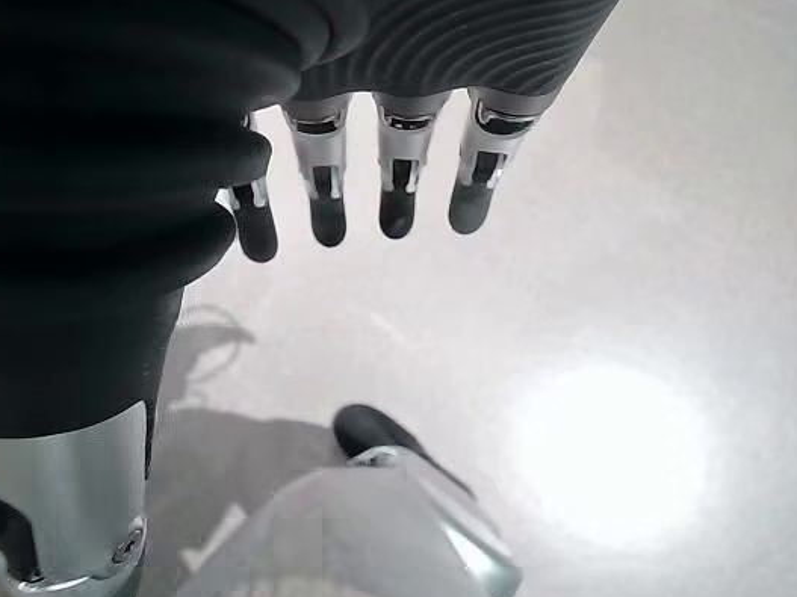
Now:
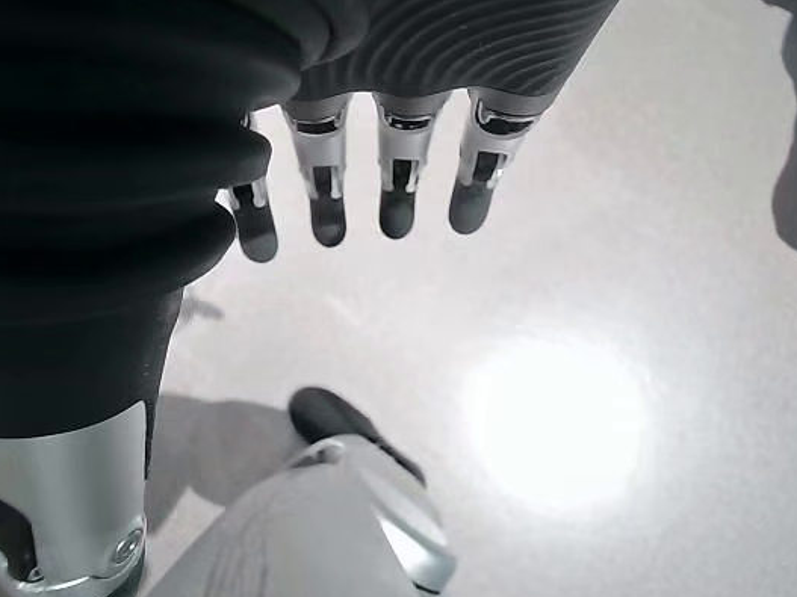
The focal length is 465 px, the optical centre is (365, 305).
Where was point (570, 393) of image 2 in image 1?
[629, 411]
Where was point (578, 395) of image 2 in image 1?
[637, 413]
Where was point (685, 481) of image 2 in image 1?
[762, 507]
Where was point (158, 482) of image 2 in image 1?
[203, 501]
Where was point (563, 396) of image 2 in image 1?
[620, 414]
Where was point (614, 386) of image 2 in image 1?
[677, 403]
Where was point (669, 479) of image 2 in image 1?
[743, 505]
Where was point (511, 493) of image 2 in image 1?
[568, 518]
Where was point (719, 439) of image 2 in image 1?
out of view
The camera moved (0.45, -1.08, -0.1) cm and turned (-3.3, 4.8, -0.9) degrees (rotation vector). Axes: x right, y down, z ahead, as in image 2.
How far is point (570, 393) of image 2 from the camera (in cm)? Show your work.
Match in image 1: (629, 411)
Lens distortion: small
Without the rotation = (629, 411) rotated by (3.3, -4.8, 0.9) degrees = (576, 383)
Shift in y = 383 - 393 = -10 px
Pixels from centre = 383 - 305 = 78 px
Depth = (focal length × move down - pixels from centre × move ahead) / shift = (465 × (-1.08) - 78 × (-0.1)) / (-10) = (-502.2 - (-7.8)) / (-10) = -494.4 / (-10) = 49.4 cm
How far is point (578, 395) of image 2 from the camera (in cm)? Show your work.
Match in image 1: (637, 413)
Lens distortion: small
Without the rotation = (637, 413) rotated by (3.3, -4.8, 0.9) degrees = (583, 385)
Shift in y = 385 - 395 = -10 px
Pixels from centre = 385 - 305 = 80 px
Depth = (focal length × move down - pixels from centre × move ahead) / shift = (465 × (-1.08) - 80 × (-0.1)) / (-10) = (-502.2 - (-8)) / (-10) = -494.2 / (-10) = 49.4 cm
